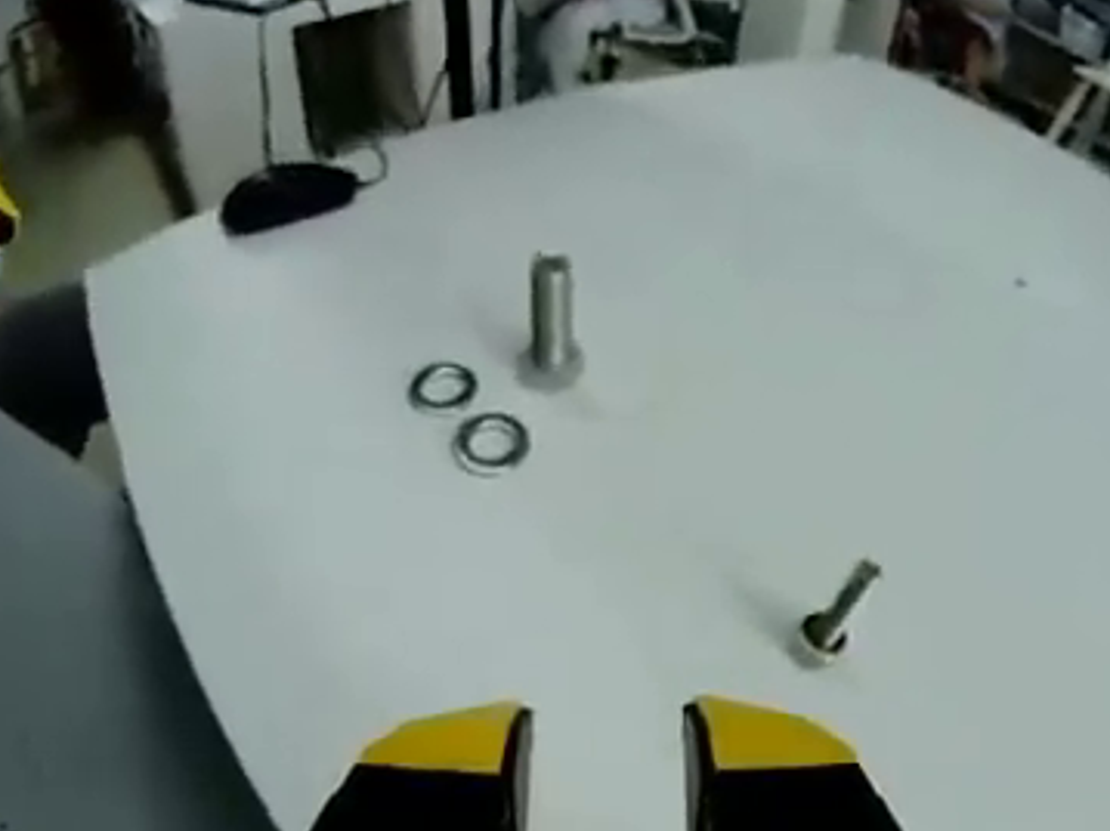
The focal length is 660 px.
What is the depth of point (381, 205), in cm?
46.9
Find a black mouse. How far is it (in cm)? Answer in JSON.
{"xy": [289, 193], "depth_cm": 44.1}
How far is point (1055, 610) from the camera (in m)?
0.24
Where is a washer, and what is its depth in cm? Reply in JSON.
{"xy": [490, 446], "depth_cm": 30.5}
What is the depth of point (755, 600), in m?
0.25
